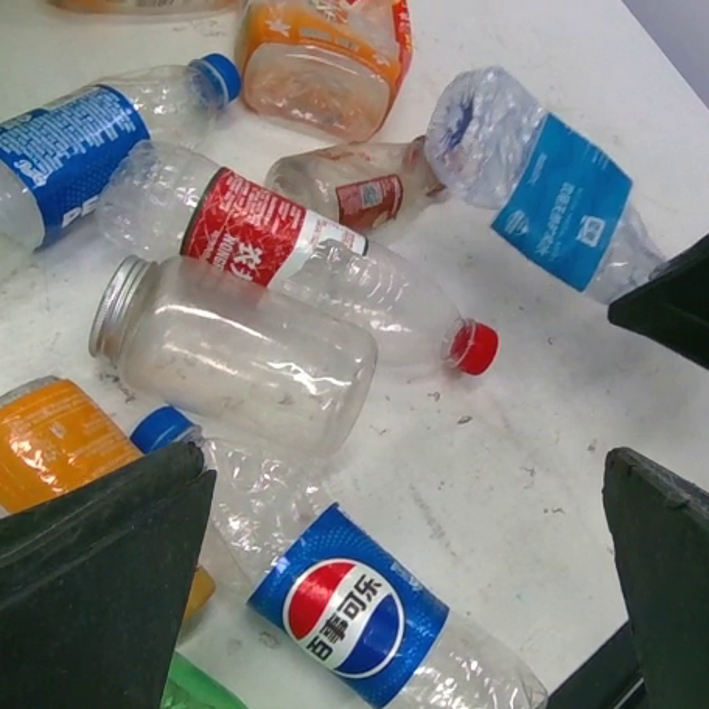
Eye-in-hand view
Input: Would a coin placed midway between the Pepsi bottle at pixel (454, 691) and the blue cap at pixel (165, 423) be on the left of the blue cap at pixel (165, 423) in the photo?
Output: No
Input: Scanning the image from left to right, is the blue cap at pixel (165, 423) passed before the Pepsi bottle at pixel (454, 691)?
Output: Yes
